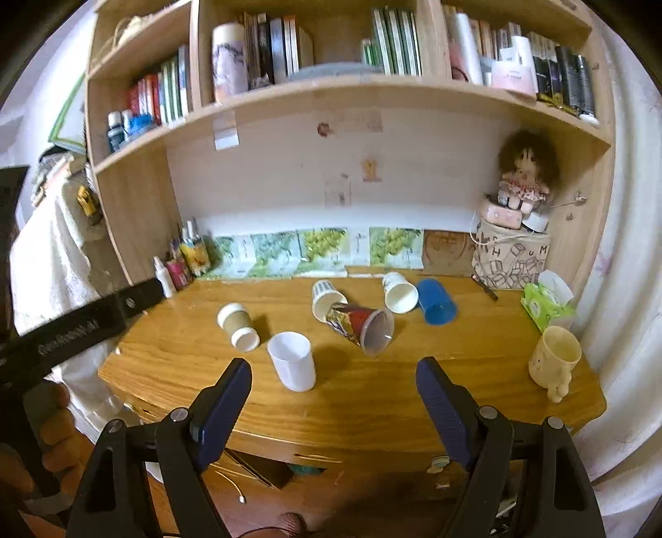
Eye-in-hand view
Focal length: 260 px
viewer distance to the spot at pixel (224, 306): 624mm
estimated 3D distance, the spot at pixel (472, 99) to the spot at pixel (482, 372): 474mm
nearer of the spot at pixel (482, 372) and the spot at pixel (338, 261): the spot at pixel (482, 372)
distance camera to the spot at pixel (413, 328): 503mm
Euclidean distance the spot at pixel (187, 123) to the spot at pixel (224, 306): 451mm
more distant: the spot at pixel (472, 99) or the spot at pixel (142, 200): the spot at pixel (142, 200)
the spot at pixel (187, 123) camera range: 322mm
range the spot at pixel (142, 200) to the spot at pixel (413, 328): 811mm
